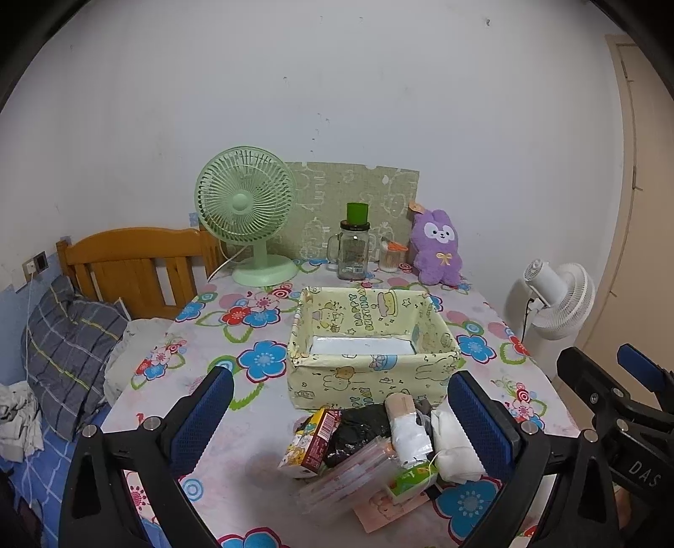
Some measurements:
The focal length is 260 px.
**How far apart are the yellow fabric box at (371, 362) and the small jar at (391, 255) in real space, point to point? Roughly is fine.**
approx. 461 millimetres

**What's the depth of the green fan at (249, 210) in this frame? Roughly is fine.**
approx. 472 millimetres

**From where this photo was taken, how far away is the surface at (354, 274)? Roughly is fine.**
approx. 632 millimetres

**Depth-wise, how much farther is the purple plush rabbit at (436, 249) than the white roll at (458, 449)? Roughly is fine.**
approx. 421 millimetres

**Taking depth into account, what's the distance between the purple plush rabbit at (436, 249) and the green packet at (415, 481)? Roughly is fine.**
approx. 556 millimetres

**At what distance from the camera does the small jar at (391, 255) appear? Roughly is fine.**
approx. 672 millimetres

